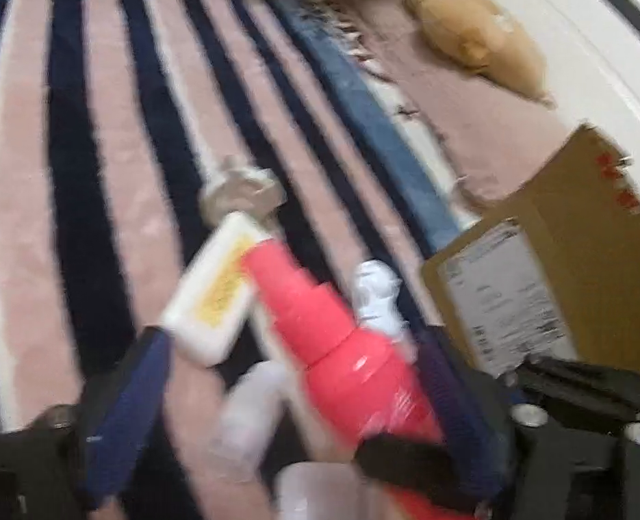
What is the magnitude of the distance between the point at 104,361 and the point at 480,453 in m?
0.153

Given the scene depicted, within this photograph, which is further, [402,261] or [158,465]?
[402,261]

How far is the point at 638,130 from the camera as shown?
0.615 meters

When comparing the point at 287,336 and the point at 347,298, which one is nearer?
the point at 287,336

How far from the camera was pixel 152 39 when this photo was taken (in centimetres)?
30.2

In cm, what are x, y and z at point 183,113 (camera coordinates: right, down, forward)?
(-9.7, -10.3, 27.4)

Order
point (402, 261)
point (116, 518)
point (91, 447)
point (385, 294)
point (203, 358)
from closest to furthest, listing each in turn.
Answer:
1. point (91, 447)
2. point (116, 518)
3. point (203, 358)
4. point (385, 294)
5. point (402, 261)

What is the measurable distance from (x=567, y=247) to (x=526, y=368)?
0.360 ft

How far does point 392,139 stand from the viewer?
433mm

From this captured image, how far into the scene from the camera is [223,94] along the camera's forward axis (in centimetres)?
31.3

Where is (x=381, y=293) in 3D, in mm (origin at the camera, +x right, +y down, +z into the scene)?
(41, 23, 276)

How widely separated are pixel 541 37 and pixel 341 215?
0.762 m

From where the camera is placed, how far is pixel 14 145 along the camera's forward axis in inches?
7.11

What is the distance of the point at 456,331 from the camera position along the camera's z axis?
1.001ft

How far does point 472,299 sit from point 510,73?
415 millimetres

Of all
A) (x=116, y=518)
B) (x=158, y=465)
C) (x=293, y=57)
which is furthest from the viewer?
(x=293, y=57)

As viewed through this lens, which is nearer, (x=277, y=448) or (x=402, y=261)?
(x=277, y=448)

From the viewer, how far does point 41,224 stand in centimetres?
17.3

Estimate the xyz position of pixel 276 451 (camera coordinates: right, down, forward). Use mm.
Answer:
(-20, 94, 188)

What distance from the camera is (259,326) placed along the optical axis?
8.75 inches

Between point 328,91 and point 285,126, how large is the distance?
0.110 m

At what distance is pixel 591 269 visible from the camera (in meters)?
0.216
